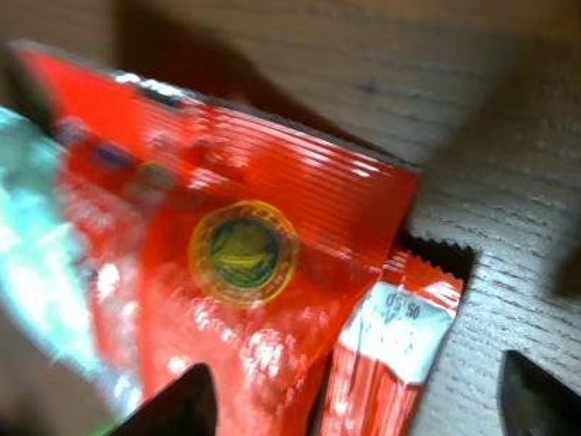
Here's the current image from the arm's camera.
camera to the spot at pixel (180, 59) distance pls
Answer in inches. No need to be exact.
6 in
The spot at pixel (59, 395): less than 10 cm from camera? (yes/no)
no
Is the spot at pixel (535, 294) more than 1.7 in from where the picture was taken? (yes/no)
yes
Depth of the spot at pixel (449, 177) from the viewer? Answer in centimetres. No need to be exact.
10 cm
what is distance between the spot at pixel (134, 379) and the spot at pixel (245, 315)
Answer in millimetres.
69 mm
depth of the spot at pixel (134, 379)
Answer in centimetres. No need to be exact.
17 cm
